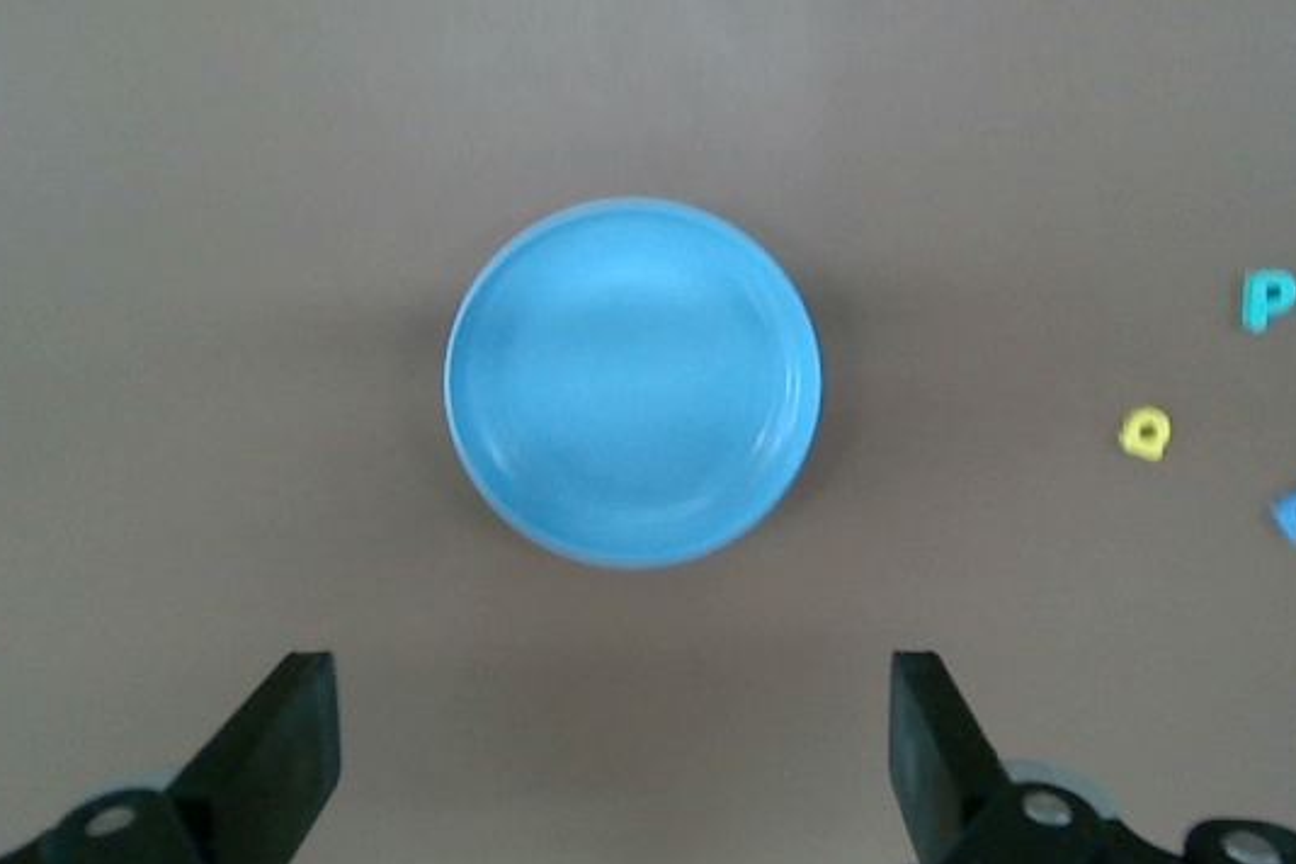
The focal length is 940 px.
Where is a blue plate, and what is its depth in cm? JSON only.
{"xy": [632, 353], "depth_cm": 50.8}
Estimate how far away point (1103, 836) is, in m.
0.100
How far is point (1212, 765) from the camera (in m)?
0.578
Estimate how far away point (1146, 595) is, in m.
0.555
